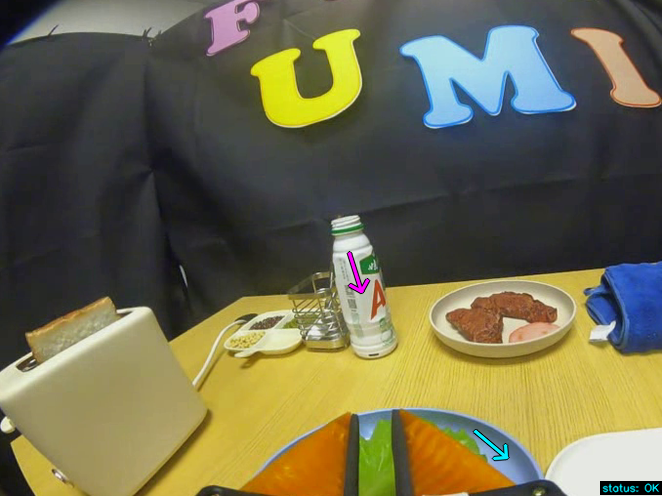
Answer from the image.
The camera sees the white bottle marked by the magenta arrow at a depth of 0.387 m.
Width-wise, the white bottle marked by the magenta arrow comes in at 0.058 m.
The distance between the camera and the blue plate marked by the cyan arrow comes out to 0.179 m.
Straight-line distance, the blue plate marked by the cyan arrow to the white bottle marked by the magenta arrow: 0.267 m.
